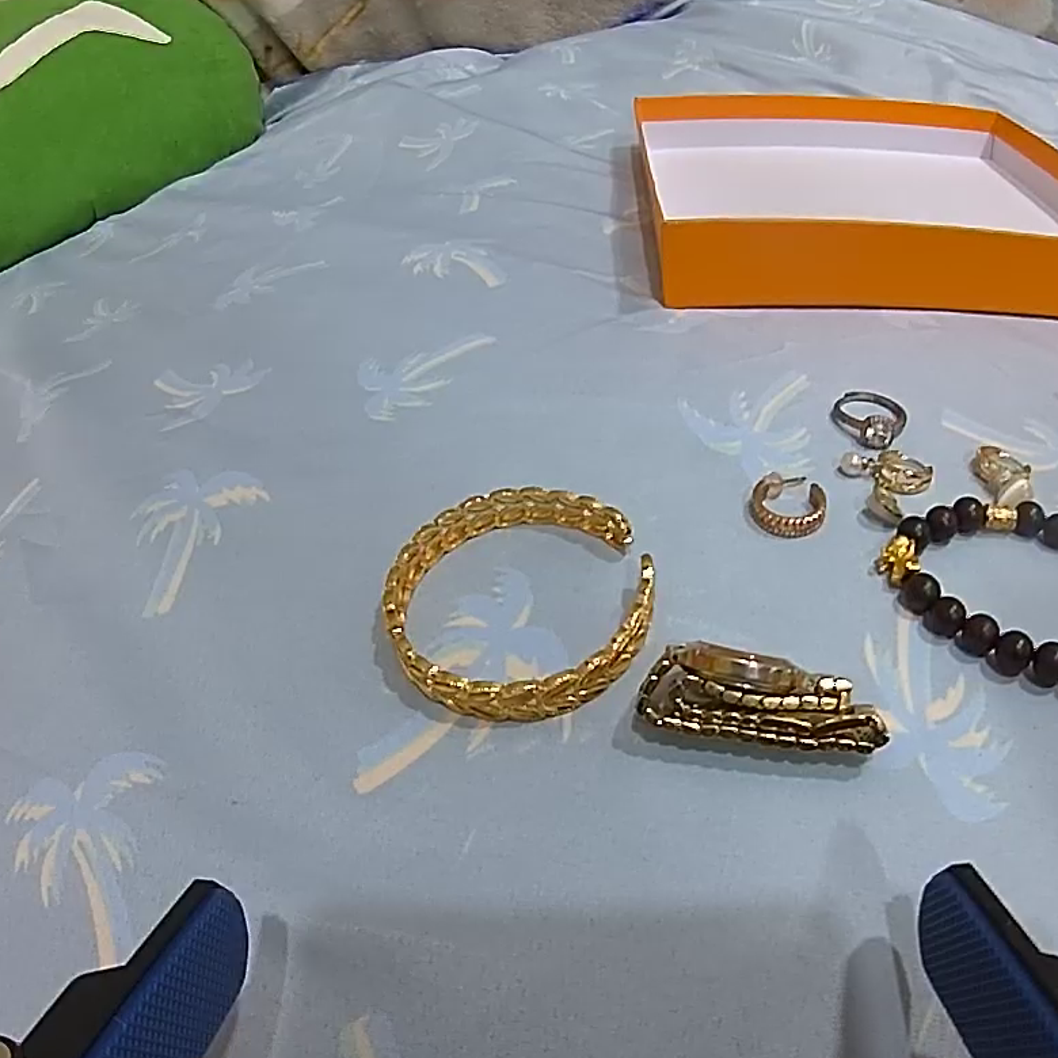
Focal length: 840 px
Given the location of the gold link watch seen at (761, 701), what camera-frame translation (left/right, up/down, forward/back) would bring the shallow orange box seen at (917, 271) to it? Give it in centimetres. Positive means right and up and forward. [-8.0, -13.1, -9.8]
Does the gold link watch have a width above 4 cm? No.
